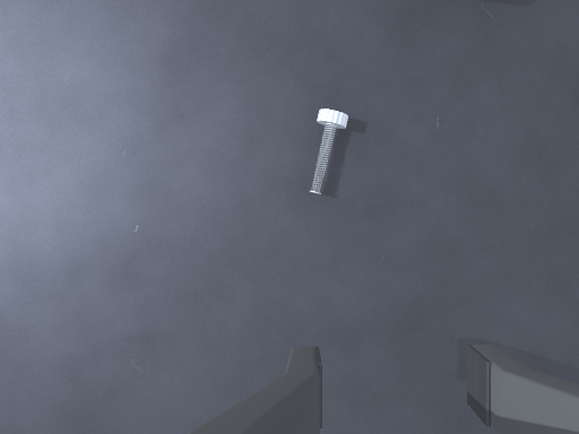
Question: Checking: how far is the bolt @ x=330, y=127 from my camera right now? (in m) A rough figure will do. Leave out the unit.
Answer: 0.20

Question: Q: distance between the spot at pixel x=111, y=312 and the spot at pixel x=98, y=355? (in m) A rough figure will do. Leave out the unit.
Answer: 0.02

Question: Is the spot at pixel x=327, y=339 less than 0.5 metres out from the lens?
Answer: Yes.

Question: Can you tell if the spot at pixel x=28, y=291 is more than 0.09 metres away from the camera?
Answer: Yes.

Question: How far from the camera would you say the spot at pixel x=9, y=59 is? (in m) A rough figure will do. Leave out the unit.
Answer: 0.21

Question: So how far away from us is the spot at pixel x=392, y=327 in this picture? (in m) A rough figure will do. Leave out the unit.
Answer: 0.21

